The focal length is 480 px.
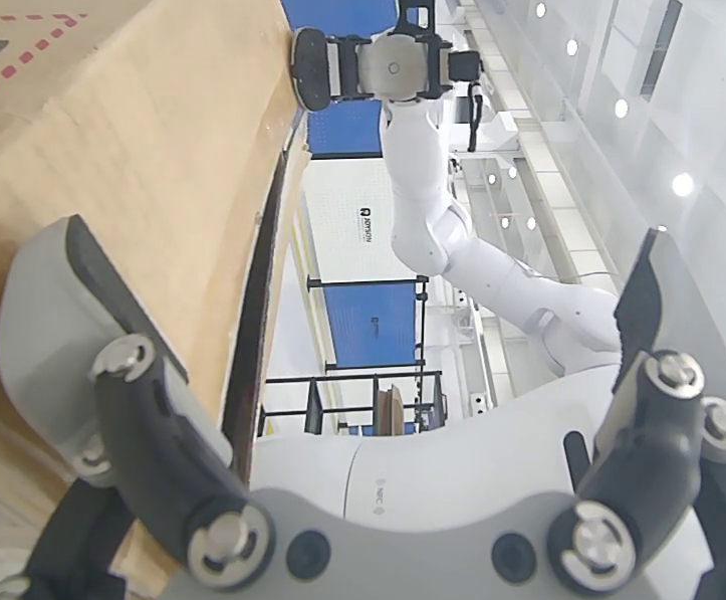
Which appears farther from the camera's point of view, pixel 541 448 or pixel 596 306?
pixel 596 306

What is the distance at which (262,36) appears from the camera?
26.7cm

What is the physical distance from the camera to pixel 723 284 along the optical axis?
15.069 ft

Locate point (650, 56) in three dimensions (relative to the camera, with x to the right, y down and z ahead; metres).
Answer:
(3.476, -2.899, 5.074)

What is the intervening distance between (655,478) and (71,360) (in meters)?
0.090

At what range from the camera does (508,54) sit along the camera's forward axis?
7.081 metres

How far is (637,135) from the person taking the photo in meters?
5.570

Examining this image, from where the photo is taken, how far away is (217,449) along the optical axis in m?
0.085

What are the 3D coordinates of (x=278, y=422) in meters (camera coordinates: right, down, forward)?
(-0.515, 0.747, 3.205)

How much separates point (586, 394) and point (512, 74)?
7.800 metres

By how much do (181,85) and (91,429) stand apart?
134 millimetres

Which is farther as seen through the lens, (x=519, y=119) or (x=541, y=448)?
(x=519, y=119)

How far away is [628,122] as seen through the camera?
5645 millimetres

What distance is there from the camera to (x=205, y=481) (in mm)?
74

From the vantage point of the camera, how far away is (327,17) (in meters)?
2.721

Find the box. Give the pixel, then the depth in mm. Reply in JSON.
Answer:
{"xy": [31, 80], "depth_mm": 114}

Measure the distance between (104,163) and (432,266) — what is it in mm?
616

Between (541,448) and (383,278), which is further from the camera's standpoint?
(383,278)
